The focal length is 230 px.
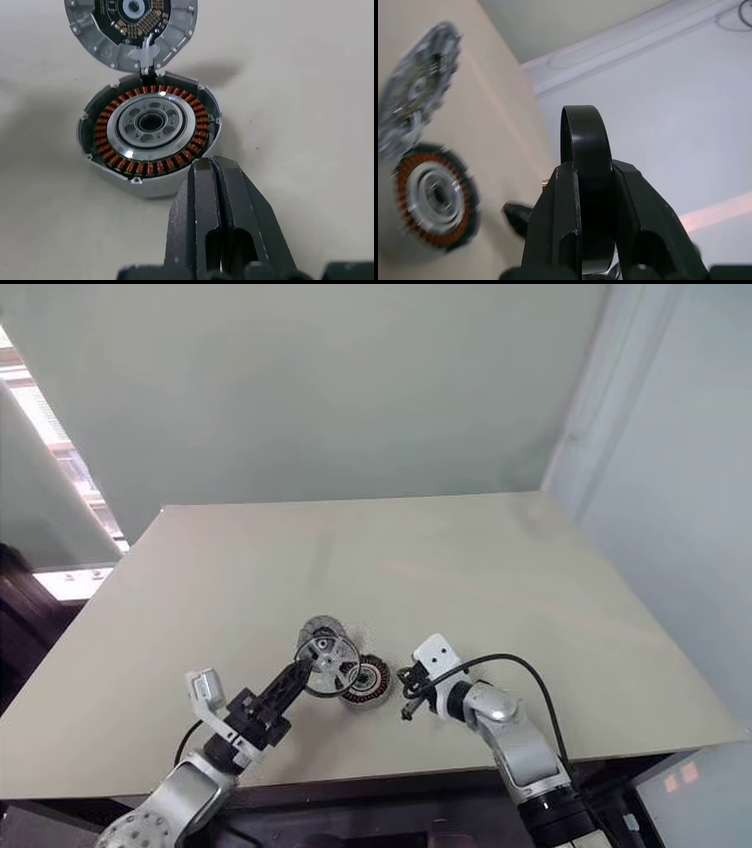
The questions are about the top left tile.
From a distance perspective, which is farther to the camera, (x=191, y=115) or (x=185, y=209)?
(x=191, y=115)

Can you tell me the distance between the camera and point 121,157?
14.4 centimetres

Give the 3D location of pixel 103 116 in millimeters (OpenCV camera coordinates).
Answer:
(-57, -15, 164)

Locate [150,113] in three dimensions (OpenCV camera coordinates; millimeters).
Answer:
(-23, -18, 162)

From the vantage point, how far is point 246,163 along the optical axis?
0.16 metres

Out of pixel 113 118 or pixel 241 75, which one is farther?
pixel 241 75

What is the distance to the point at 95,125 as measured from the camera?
16.0cm

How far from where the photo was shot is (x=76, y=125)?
0.20 m

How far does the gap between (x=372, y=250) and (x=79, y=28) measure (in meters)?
0.23

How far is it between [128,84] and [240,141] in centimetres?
9.6

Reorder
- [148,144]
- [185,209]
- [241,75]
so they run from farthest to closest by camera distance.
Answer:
[241,75] → [148,144] → [185,209]

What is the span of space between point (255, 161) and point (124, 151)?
0.293 feet

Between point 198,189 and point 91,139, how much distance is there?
0.355 ft

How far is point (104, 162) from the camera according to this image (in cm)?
14.4

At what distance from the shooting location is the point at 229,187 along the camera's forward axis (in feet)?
0.24

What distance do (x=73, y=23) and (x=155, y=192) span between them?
0.13 metres

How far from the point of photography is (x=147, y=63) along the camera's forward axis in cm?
17.5

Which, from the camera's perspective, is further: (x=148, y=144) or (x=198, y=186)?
(x=148, y=144)

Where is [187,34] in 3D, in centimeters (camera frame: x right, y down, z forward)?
(0.3, -7.8, 17.3)

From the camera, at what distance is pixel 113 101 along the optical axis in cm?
17.1

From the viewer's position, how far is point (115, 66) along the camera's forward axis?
0.17 m

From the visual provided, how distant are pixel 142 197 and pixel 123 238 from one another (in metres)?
0.03

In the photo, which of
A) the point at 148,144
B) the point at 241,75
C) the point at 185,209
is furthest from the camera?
the point at 241,75
